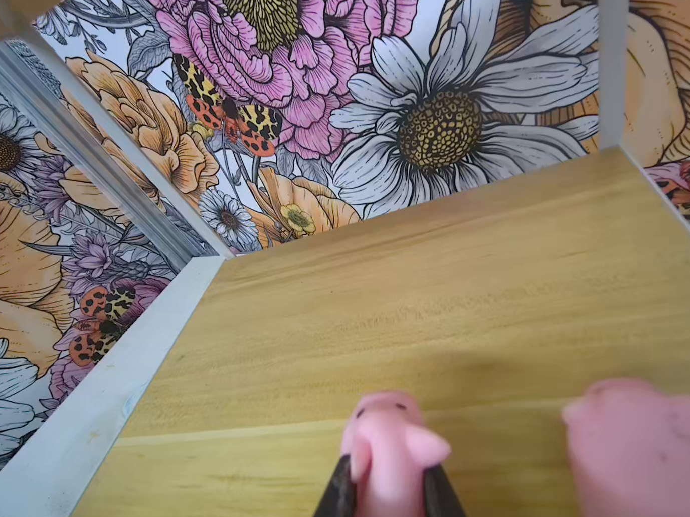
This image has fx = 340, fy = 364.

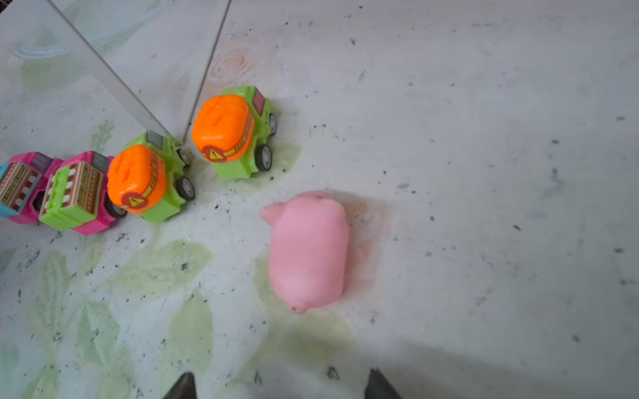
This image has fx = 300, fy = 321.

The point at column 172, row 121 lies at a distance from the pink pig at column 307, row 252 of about 152 mm.
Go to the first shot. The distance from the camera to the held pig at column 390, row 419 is 84 mm.
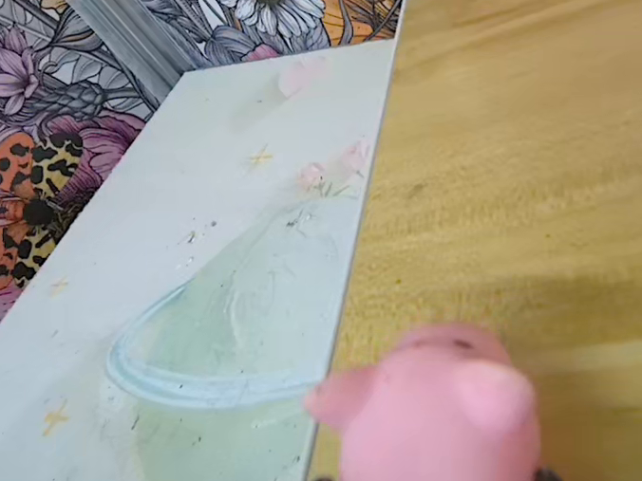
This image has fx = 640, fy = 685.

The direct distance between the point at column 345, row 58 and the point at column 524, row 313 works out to 454 mm.
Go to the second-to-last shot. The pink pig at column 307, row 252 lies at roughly 108 mm from the camera.
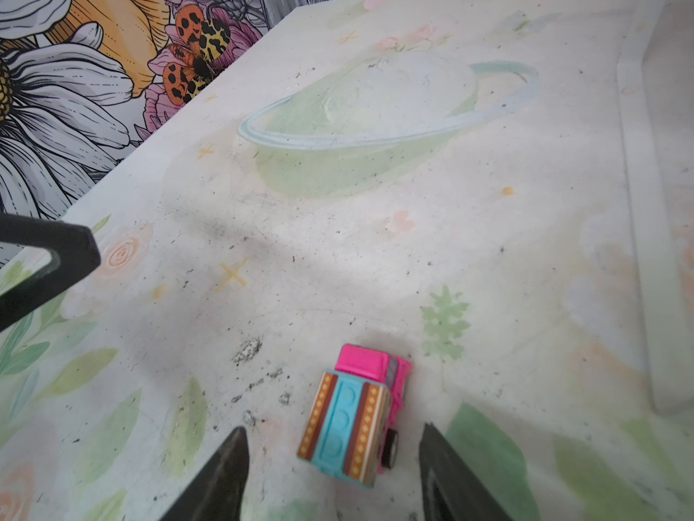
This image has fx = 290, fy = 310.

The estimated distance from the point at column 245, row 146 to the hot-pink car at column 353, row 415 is 277 mm.
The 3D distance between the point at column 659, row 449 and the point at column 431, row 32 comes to 344 mm.
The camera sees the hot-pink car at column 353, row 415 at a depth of 95 mm.
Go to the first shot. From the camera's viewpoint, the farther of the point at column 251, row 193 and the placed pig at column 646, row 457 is the point at column 251, row 193.
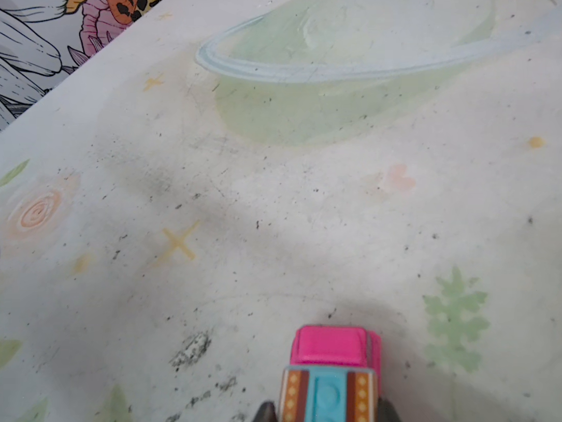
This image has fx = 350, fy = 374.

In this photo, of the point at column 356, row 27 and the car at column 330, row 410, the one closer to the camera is the car at column 330, row 410.
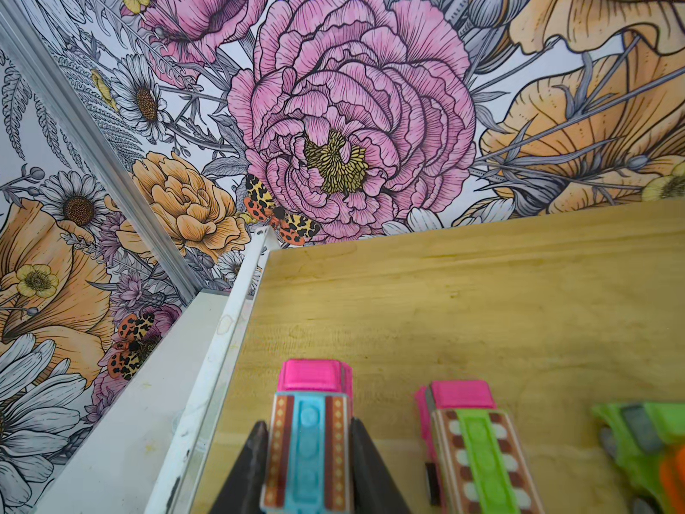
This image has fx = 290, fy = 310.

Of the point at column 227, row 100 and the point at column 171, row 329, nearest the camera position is the point at column 227, row 100.
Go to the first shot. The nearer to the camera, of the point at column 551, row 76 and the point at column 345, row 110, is the point at column 551, row 76.
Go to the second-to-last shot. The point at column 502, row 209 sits 128 mm from the camera.
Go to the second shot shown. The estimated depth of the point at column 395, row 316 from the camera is 116 mm.
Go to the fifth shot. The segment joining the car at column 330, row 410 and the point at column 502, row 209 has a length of 99 mm.
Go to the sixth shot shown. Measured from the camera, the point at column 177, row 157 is 514 mm away.
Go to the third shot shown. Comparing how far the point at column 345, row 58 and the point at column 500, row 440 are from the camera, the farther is the point at column 345, row 58.
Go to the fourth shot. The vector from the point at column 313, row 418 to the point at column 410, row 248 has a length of 101 mm.
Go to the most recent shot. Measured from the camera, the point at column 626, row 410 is 108 mm away.
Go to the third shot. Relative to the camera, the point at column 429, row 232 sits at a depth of 152 mm.
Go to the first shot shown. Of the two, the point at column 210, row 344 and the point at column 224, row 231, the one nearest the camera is the point at column 210, row 344.
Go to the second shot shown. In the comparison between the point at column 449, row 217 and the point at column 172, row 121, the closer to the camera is the point at column 449, row 217.
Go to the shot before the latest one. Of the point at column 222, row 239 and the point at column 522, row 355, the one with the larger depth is the point at column 222, row 239.
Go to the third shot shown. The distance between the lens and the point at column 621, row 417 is 104 mm.
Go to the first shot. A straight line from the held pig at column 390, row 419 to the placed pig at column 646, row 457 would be 59 mm long.
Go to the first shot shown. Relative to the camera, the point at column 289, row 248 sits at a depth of 264 mm.
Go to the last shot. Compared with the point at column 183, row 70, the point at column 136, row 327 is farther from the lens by 219 mm.
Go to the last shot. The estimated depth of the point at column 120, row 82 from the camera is 446 mm.
